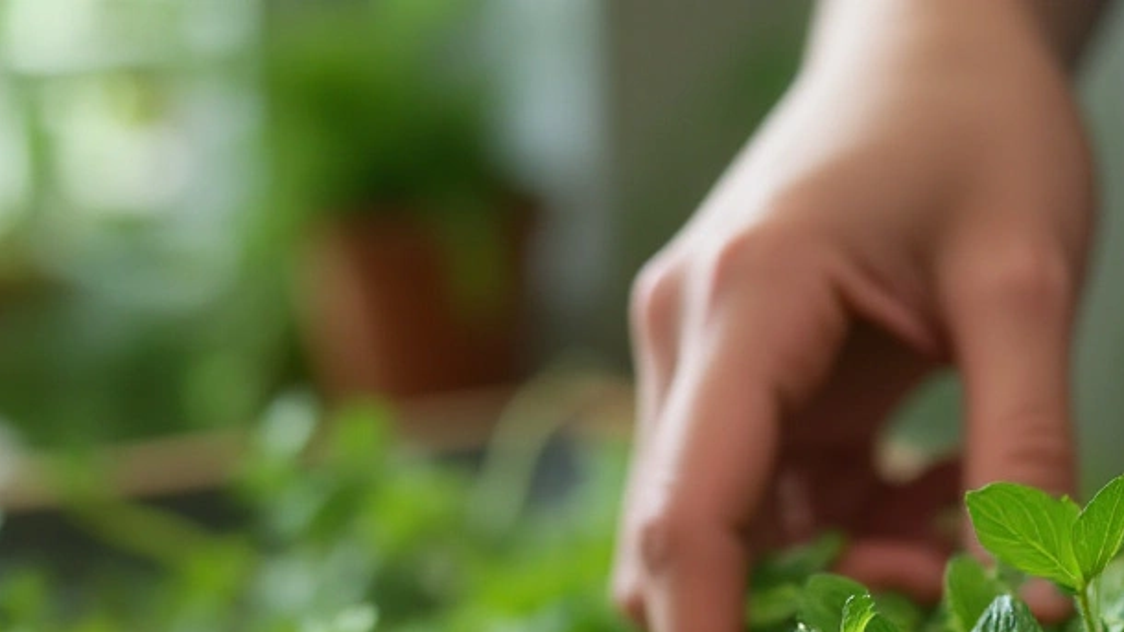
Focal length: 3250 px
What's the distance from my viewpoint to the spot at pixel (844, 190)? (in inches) approx. 30.8 in
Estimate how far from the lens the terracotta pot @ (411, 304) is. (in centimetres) approx. 167.1 cm
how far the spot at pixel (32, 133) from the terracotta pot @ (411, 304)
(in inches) approx. 8.6 in
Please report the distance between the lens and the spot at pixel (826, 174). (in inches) approx. 30.9 in
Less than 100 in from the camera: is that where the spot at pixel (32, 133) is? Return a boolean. true
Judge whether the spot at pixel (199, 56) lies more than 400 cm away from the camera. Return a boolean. false
